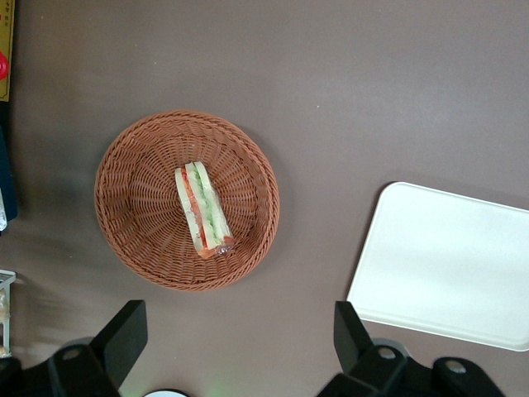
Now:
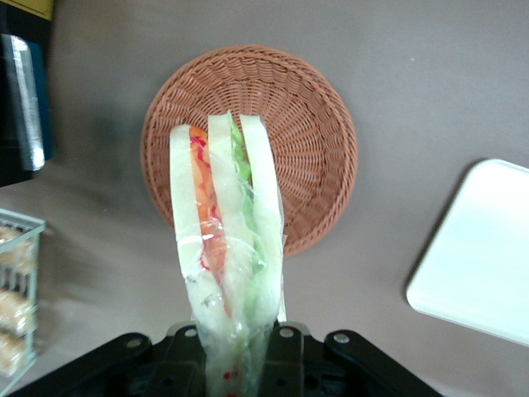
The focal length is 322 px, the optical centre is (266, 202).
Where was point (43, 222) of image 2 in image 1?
[13, 273]
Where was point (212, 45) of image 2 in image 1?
[150, 108]
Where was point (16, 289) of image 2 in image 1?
out of view
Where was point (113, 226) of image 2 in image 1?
[79, 270]
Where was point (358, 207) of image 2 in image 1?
[292, 232]
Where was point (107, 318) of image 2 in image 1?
hidden
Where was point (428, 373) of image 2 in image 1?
hidden
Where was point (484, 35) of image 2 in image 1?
[372, 83]
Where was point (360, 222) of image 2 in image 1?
[297, 245]
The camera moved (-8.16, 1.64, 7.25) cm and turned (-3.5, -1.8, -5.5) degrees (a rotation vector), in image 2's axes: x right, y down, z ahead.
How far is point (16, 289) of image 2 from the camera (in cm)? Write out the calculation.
Match in image 1: out of view, so can't triangulate
Depth ≈ 57.4 cm
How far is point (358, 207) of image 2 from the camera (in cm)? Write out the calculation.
Match in image 1: (292, 232)
Lens distortion: small
Corrected for the turn = (292, 232) rotated by (3.5, 1.8, 5.5) degrees = (300, 215)
Parallax in x = 300 − 358 = -58 px
Pixels from centre = 300 − 266 = 34 px
Depth = (focal length × move right − pixels from centre × move ahead) / parallax = (322 × (-8.16) − 34 × 7.25) / (-58) = (-2627.52 − 246.5) / (-58) = -2874.02 / (-58) = 49.6 cm
